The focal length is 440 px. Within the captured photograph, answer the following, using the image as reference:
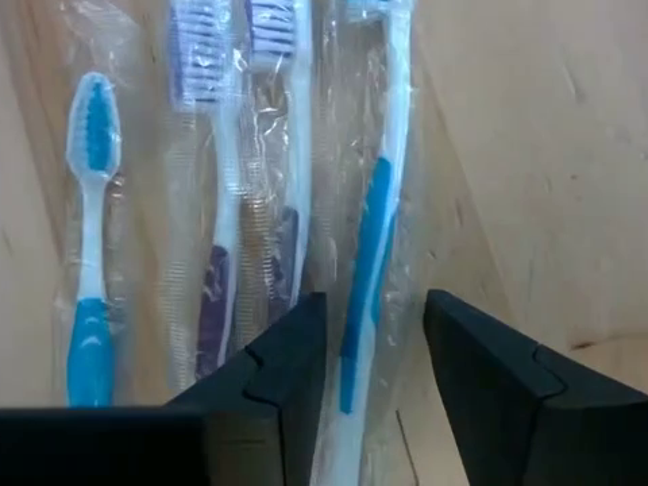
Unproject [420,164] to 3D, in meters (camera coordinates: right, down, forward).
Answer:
(0.023, -0.019, 0.105)

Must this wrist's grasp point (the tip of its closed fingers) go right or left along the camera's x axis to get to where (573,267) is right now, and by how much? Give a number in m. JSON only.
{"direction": "right", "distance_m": 0.040}

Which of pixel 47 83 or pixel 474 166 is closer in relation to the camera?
pixel 474 166

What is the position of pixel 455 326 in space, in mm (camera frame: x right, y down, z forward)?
(26, 17, 87)

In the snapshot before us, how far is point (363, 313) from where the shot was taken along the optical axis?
0.352 ft

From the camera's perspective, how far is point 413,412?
0.349ft

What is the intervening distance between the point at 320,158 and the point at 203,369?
0.212 feet

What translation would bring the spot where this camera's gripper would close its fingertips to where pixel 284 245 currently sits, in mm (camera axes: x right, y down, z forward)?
(-26, -17, 5)

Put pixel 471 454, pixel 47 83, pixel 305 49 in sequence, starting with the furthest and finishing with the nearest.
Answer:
pixel 47 83
pixel 305 49
pixel 471 454

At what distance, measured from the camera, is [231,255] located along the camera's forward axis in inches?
4.65

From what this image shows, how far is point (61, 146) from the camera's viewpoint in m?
0.136

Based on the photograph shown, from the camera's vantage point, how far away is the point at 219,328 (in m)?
0.119

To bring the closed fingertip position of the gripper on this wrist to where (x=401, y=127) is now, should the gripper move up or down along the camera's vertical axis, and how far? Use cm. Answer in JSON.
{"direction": "up", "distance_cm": 4.5}

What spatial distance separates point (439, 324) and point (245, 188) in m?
0.060

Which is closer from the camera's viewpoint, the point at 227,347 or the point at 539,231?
the point at 539,231

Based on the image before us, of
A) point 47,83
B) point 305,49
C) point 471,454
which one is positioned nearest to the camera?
point 471,454

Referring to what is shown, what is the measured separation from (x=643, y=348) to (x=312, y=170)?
0.086m

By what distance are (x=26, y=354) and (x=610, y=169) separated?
0.560ft

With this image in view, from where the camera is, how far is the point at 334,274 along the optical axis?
0.364 ft

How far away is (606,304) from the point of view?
0.094 meters

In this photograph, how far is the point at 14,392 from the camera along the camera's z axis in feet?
0.465

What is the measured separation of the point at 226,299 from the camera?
11.8 cm

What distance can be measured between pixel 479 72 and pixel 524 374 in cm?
7.1

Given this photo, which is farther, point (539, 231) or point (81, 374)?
point (81, 374)

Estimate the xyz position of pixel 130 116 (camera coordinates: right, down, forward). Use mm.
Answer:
(-55, -36, 126)

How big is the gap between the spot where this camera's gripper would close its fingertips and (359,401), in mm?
23

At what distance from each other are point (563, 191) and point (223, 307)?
0.291ft
